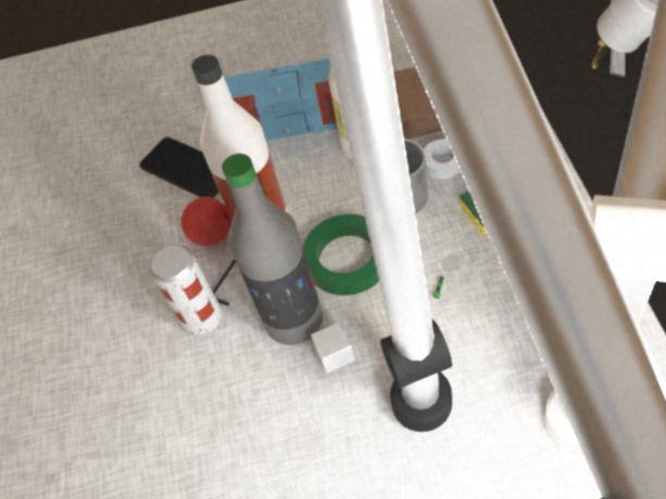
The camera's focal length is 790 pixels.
**How far back from the lens is the spot at column 184, row 141, in millimeters?**
1226

**How far from the camera would you say the bottle near column 271, row 258 is, in millimeters?**
841

**Does the camera see the can near column 185, row 289 from a shorter distance than the spot at column 236, row 91? (Y/N)**
Y

**Work out how far the spot at column 420, row 390 is from the camera's viewpoint. (Unit: millimeters)**
842

**Depth of the spot at column 415, row 134 from the viewer, in millimeters?**
1159

**Depth-wise, the spot at column 438, row 16 or the spot at column 304, row 309: which comes first?**
spot at column 438, row 16

**Tell me if the spot at column 373, row 168 is nearer to the camera than 500 millimetres. (Y/N)**
N

